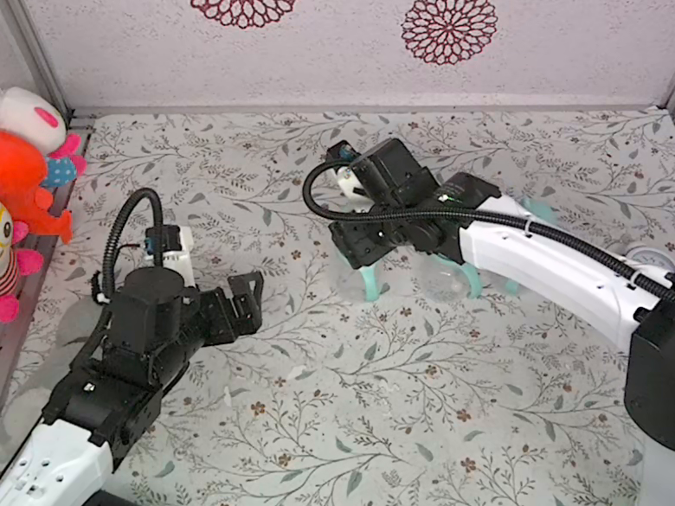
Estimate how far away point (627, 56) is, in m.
1.20
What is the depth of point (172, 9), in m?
1.11
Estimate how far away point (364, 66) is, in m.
1.22
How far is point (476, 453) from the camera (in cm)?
84.5
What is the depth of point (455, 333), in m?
0.95
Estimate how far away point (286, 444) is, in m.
0.85
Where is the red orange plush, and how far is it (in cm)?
(15, 176), 91.3 cm
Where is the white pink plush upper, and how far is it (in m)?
(29, 112), 0.952 m
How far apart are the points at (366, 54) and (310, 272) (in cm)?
42.7
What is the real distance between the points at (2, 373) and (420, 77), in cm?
85.4
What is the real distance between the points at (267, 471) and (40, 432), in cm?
37.4
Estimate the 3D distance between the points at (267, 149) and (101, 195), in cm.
29.9
